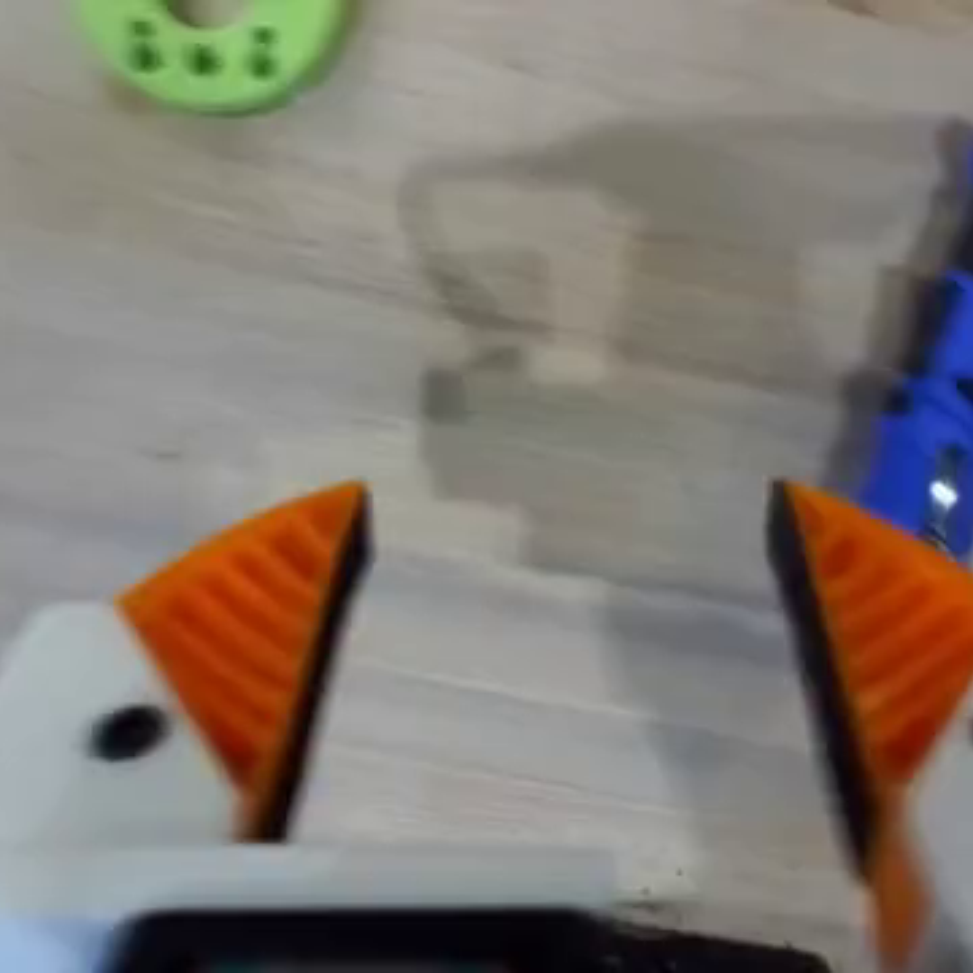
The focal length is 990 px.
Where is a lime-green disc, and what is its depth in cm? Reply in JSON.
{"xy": [231, 68], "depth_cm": 32.7}
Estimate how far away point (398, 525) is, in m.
0.39
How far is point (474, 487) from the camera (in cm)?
38.7
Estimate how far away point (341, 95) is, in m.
0.35
